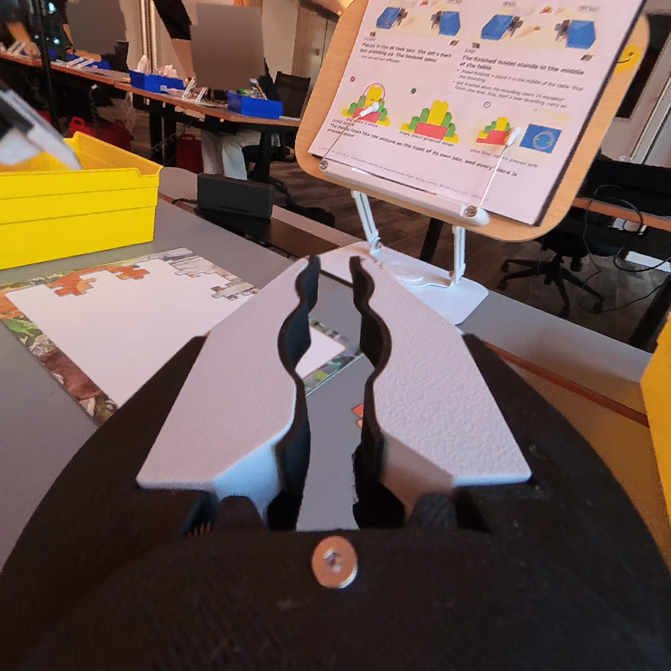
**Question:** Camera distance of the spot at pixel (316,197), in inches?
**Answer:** 141.9 in or so.

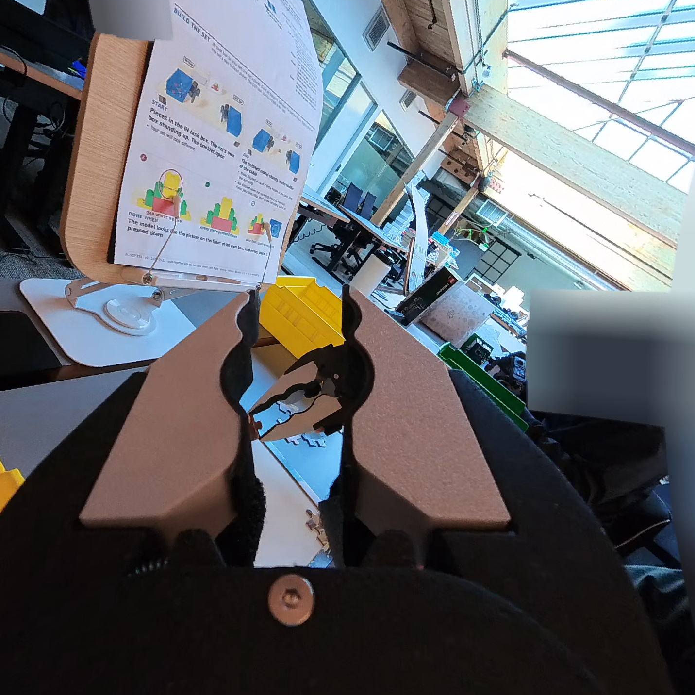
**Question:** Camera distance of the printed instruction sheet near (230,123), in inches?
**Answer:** 16.1 in or so.

